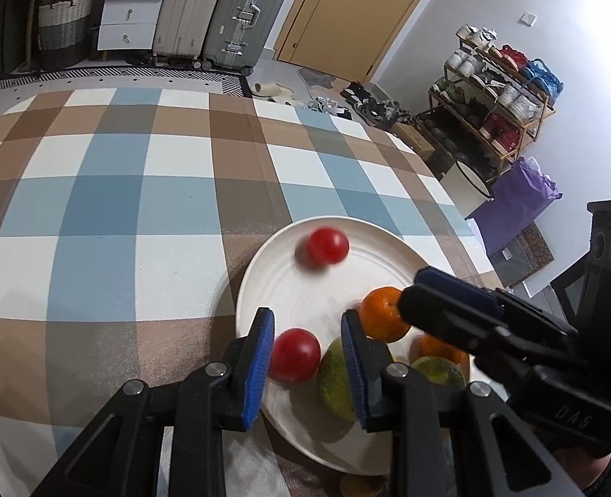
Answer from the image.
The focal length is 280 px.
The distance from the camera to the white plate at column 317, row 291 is 9.5 in.
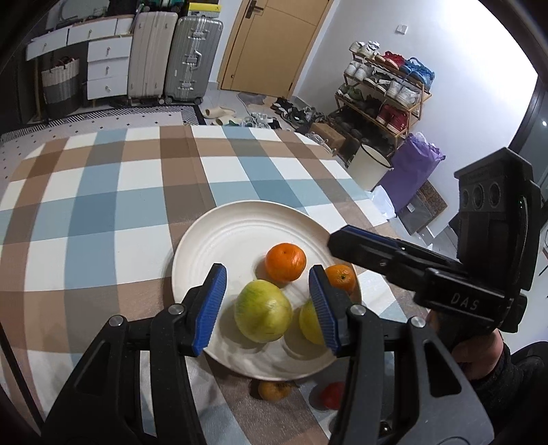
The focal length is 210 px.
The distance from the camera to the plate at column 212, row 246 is 10.0 in.
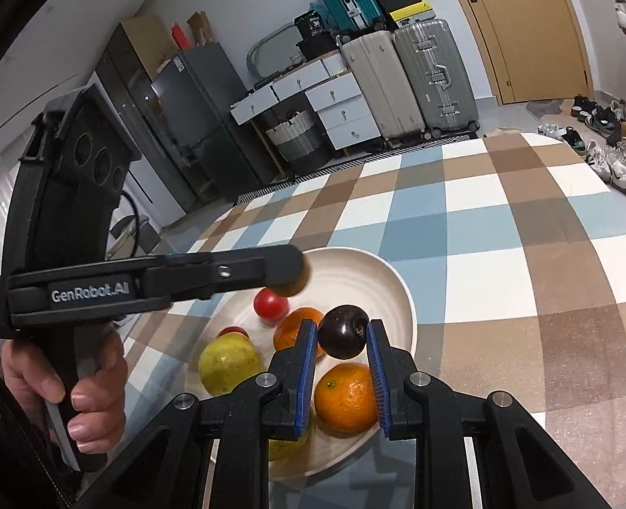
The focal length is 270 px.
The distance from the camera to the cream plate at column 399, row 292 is 7.6 in.
